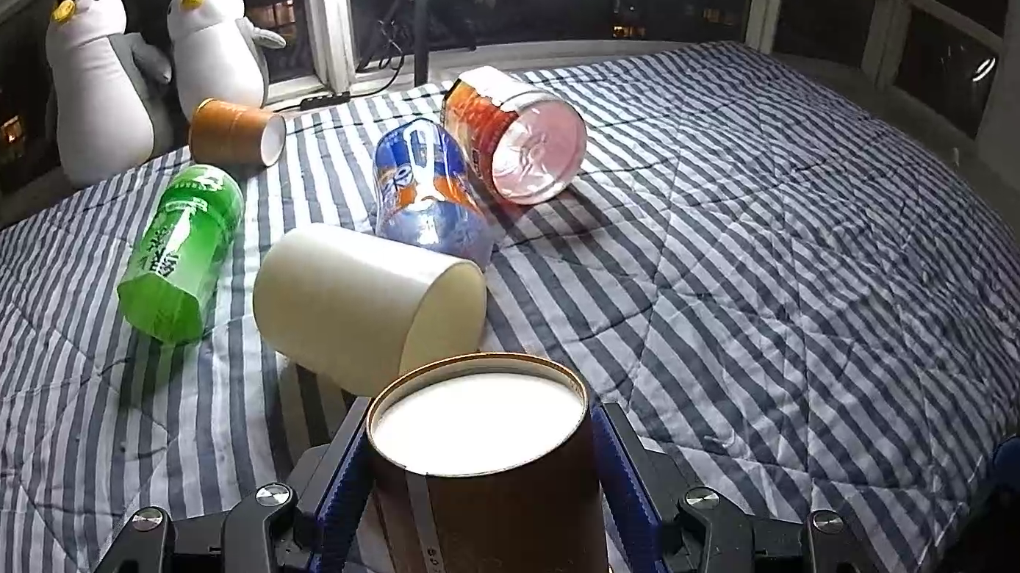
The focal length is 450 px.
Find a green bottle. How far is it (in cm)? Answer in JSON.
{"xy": [173, 269], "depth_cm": 21.3}
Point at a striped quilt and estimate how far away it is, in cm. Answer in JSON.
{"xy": [802, 308], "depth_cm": 24.9}
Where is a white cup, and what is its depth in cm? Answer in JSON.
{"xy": [361, 308], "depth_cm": 16.9}
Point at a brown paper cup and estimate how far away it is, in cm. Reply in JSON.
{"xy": [226, 133], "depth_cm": 35.7}
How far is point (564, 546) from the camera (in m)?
0.089
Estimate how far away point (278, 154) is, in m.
0.409
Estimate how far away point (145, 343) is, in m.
0.234
